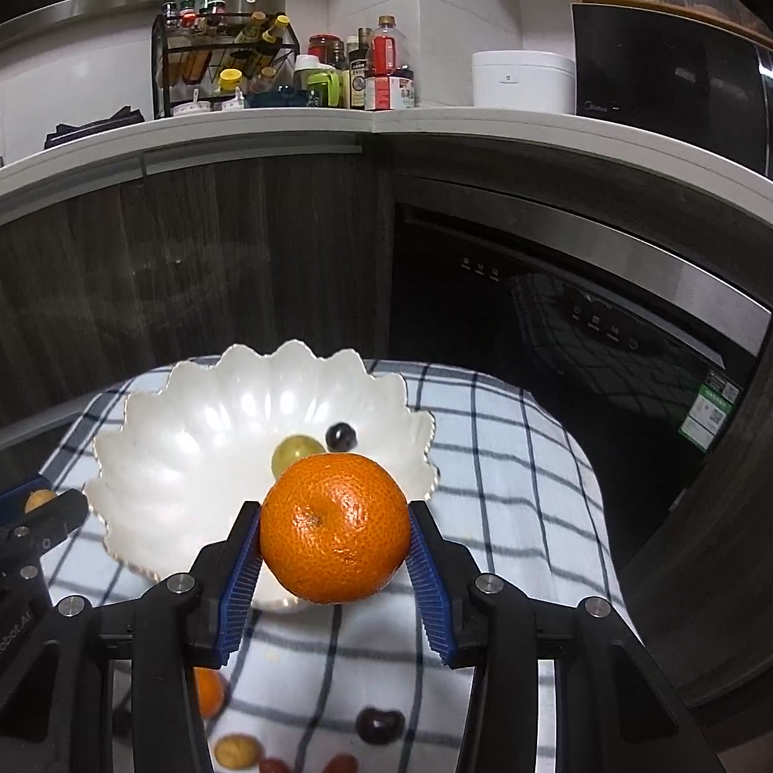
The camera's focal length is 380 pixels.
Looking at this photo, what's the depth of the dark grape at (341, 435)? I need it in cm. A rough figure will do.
Somewhere near 35 cm.
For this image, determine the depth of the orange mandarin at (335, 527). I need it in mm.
About 95 mm from the camera.
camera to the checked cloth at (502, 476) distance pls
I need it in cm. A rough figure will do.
Close to 33 cm.
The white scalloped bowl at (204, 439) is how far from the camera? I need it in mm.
About 372 mm.
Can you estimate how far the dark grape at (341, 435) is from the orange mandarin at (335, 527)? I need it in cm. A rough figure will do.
approx 25 cm
